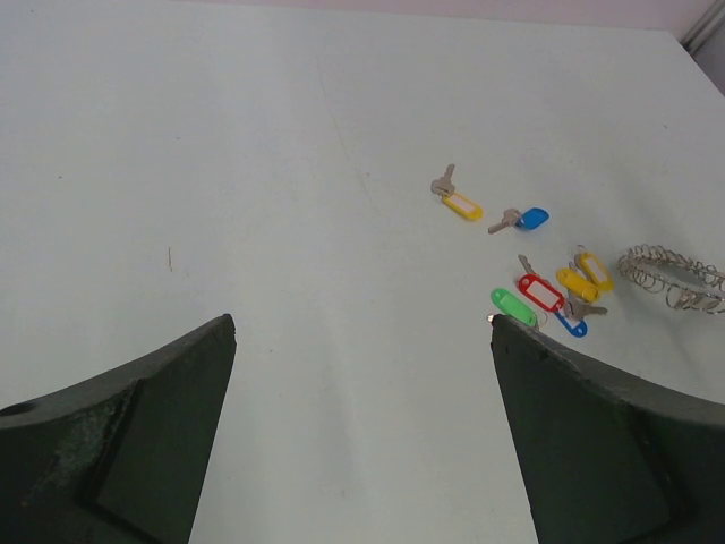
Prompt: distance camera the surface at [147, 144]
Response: 17.0 inches

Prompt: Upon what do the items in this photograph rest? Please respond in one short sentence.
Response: They rest on a flat white surface.

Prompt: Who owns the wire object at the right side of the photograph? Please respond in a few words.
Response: The photograph cannot show that.

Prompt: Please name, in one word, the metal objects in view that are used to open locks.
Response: Keys

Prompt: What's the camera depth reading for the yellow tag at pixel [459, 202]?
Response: 18.8 inches

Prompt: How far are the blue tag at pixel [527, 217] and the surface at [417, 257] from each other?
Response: 5.6 inches

